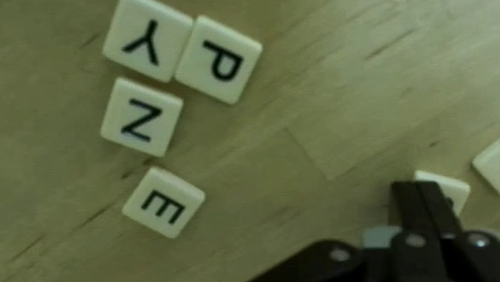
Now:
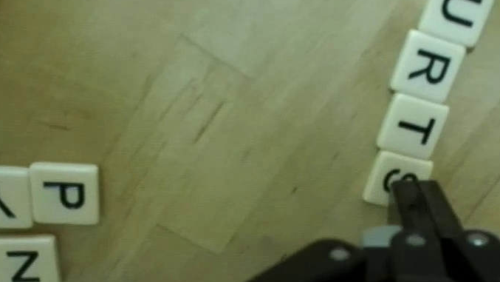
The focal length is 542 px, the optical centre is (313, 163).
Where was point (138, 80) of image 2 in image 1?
out of view
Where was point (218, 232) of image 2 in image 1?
[340, 158]
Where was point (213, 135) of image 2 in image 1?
[387, 59]
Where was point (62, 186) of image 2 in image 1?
[220, 53]
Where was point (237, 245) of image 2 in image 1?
[351, 178]
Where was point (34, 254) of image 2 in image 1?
[157, 112]
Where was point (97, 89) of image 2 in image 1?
out of view
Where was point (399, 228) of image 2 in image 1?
on the gripper
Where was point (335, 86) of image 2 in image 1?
out of view
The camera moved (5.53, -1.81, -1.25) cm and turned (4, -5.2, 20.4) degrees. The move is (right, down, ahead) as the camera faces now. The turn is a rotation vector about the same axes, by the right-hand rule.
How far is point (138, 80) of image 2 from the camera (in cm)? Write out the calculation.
Same point in image 1: out of view, so can't triangulate
Depth by eye ~ 15.5 cm
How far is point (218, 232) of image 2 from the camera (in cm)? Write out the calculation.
Same point in image 1: (340, 158)
Lens distortion: small
Corrected for the turn = (340, 158) rotated by (-4, 5.2, -20.4) degrees = (392, 177)
Parallax in x = 392 - 218 = 174 px
Pixels from centre = 392 - 313 = 79 px
Depth = (focal length * move right - pixels from centre * move ahead) / parallax = (542 * 5.53 - 79 * (-1.25)) / 174 = (2997.26 - (-98.75)) / 174 = 3096.01 / 174 = 17.8 cm
